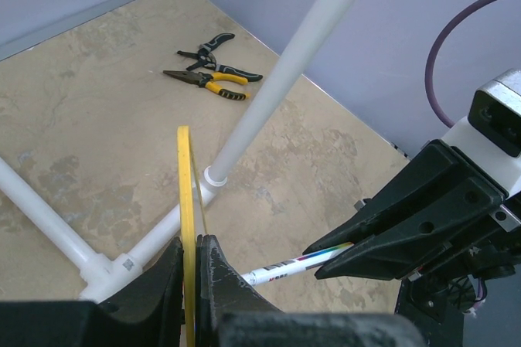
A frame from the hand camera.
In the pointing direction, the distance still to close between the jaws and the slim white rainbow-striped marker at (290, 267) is 0.03 metres.
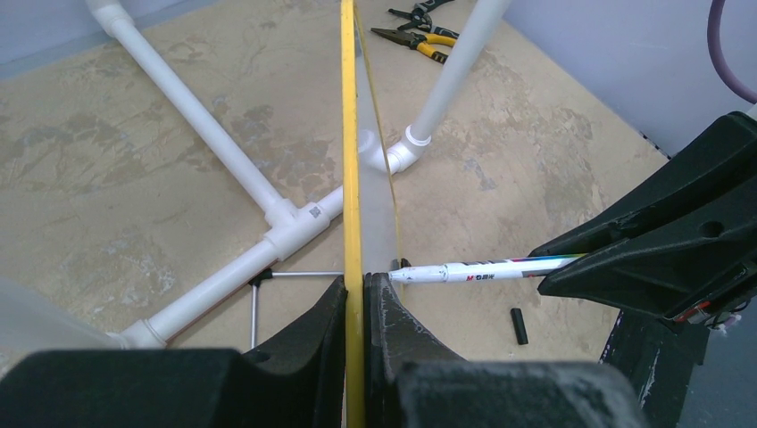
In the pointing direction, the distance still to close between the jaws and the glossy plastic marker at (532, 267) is 0.03 metres.
